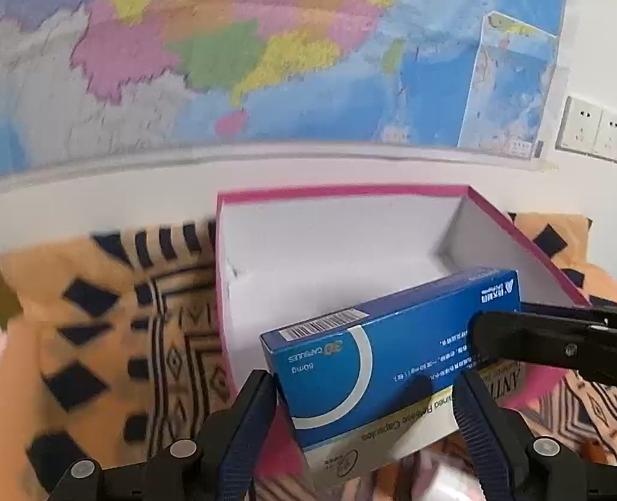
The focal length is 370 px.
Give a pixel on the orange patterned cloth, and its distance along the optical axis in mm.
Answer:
(84,339), 335 mm

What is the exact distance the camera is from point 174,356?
328mm

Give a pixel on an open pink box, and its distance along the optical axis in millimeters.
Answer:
(341,244), 423 millimeters

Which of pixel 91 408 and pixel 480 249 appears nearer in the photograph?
pixel 91 408

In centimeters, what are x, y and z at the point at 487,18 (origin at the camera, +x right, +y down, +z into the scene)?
(19.8, -28.6, 33.6)

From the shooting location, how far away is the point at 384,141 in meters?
0.409

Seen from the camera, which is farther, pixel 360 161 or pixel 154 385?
pixel 360 161

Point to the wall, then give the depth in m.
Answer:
(304, 169), 0.413 m

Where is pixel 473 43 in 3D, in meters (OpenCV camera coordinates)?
(0.183, -0.252, 0.353)

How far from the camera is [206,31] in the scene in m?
0.313

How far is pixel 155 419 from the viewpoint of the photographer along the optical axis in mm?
266

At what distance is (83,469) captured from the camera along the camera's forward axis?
64mm

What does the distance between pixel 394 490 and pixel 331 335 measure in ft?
0.621

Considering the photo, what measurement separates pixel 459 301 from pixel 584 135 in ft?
1.690

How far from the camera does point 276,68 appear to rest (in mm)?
347

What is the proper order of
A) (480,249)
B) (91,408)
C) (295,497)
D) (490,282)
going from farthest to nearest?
(480,249)
(91,408)
(295,497)
(490,282)

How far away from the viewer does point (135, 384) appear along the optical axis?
294 millimetres

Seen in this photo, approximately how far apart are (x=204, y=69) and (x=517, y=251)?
37.3 cm

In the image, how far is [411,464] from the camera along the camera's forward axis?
23.8 cm

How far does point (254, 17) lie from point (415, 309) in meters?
0.334
